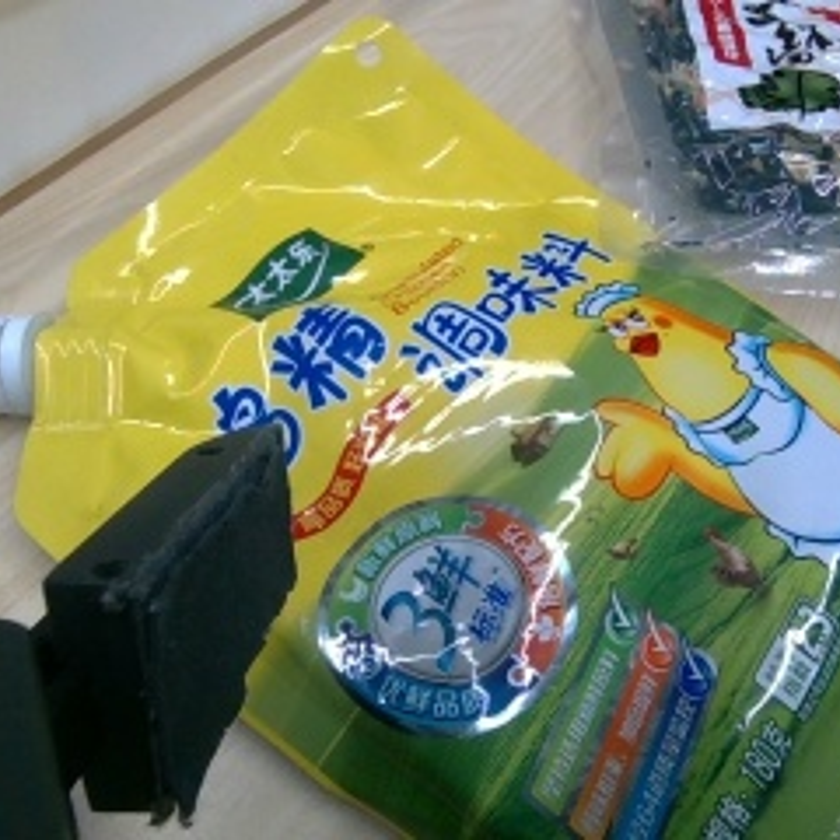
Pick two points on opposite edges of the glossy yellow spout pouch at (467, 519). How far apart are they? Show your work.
Real size ≈ 13.4 cm
Opposite edges: (293, 762), (659, 253)
Size in pixels = √((659 - 293)² + (762 - 253)²) = 627 px
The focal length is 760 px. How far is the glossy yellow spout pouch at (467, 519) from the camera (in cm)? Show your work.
Distance = focal length × real size / size in pixels = 760 × 13.4 / 627 = 16.2 cm
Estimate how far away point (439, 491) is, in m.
0.142
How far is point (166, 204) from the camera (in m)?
0.189
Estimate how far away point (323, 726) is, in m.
0.123
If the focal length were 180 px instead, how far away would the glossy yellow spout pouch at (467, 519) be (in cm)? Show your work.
Distance = focal length × real size / size in pixels = 180 × 13.4 / 627 = 3.8 cm
